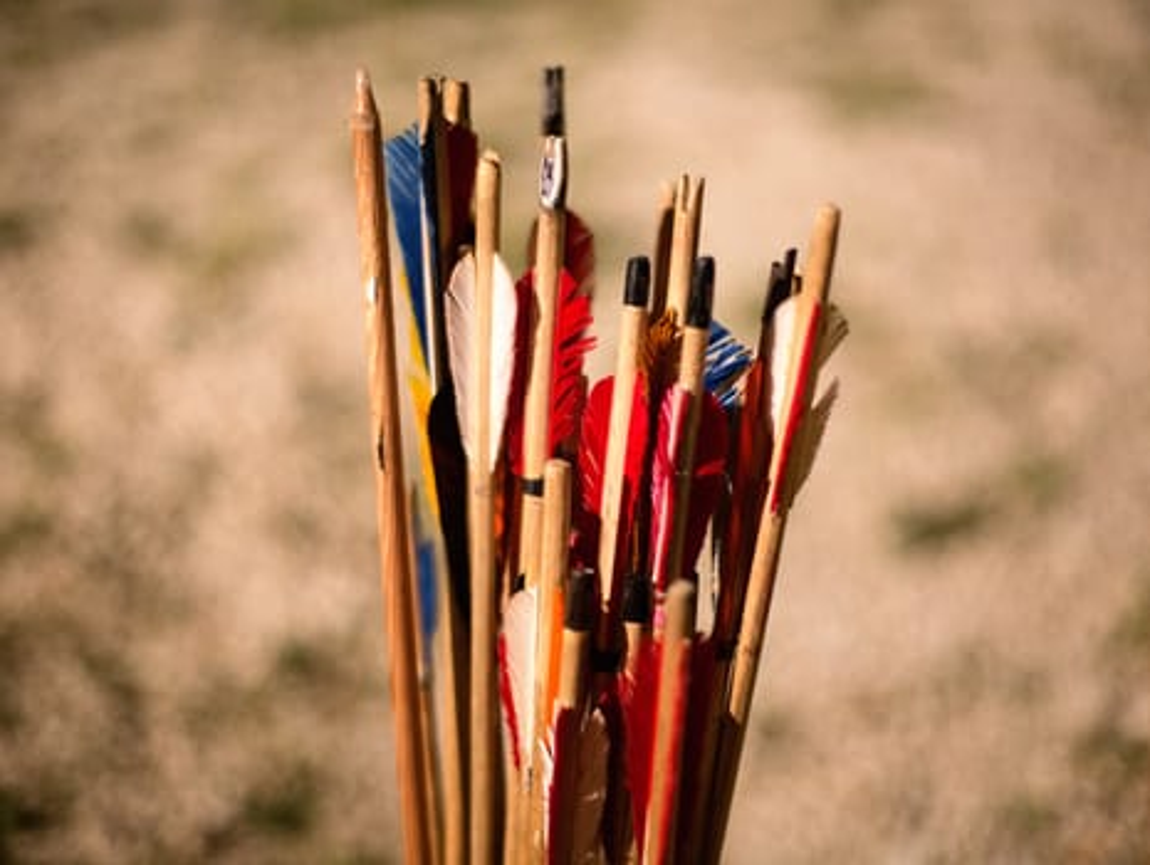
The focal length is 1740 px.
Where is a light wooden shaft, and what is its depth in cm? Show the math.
Location: (540, 386)
Edges: (530, 584), (550, 213)
Size in pixels = √((550 - 530)² + (584 - 213)²) = 372 px
Real size ≈ 15.3 cm
Depth = focal length · real size / size in pixels = 1740 · 15.3 / 372 = 71.6 cm
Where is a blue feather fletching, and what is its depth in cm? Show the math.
Location: (409, 216)
Edges: (401, 132), (424, 354)
Size in pixels = √((424 - 401)² + (354 - 132)²) = 223 px
Real size ≈ 10.0 cm
Depth = focal length · real size / size in pixels = 1740 · 10.0 / 223 = 78.0 cm
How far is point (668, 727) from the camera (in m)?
0.669
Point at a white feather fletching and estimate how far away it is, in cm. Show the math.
Location: (468, 347)
Edges: (471, 253), (488, 465)
Size in pixels = √((488 - 471)² + (465 - 253)²) = 213 px
Real size ≈ 9.2 cm
Depth = focal length · real size / size in pixels = 1740 · 9.2 / 213 = 75.2 cm
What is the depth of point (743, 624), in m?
0.741
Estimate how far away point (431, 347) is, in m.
0.786
